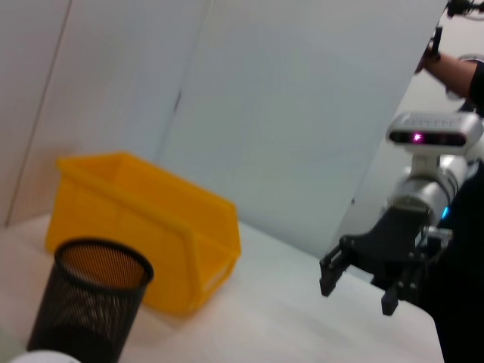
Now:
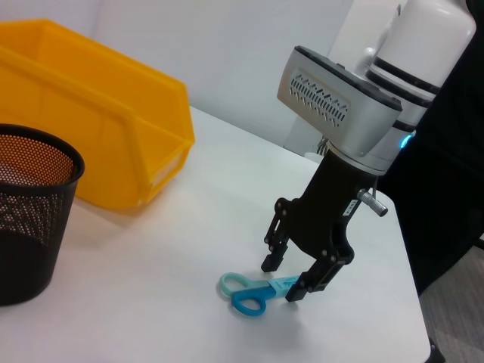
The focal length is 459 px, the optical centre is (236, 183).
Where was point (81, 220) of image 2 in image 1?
[140, 321]
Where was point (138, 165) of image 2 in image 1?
[192, 273]
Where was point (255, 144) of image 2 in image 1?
[298, 255]
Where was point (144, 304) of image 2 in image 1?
out of view
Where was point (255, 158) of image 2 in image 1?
[297, 269]
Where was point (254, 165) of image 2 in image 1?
[296, 275]
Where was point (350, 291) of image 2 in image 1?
out of view
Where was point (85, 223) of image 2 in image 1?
[144, 324]
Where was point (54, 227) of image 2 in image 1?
[123, 325]
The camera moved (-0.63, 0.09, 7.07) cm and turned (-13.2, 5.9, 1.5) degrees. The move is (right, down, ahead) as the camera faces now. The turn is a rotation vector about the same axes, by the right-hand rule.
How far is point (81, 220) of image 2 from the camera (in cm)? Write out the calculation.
In image 1: (140, 321)
Lens distortion: small
Corrected for the turn = (140, 321) rotated by (13.2, -5.9, -1.5) degrees = (97, 216)
Disparity in x = 97 - 81 = 16 px
Pixels from centre = 97 - 236 = -139 px
Depth = (focal length · move right - pixels from centre · move ahead) / disparity = (459 · (-0.63) - (-139) · 7.07) / 16 = (-289.17 - (-982.73)) / 16 = 693.56 / 16 = 43.3 cm
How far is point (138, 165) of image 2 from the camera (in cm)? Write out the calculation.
In image 1: (192, 273)
Lens distortion: small
Corrected for the turn = (192, 273) rotated by (13.2, -5.9, -1.5) degrees = (146, 168)
Disparity in x = 146 - 138 = 8 px, too small to triangulate
Depth by eye ≈ 42.5 cm
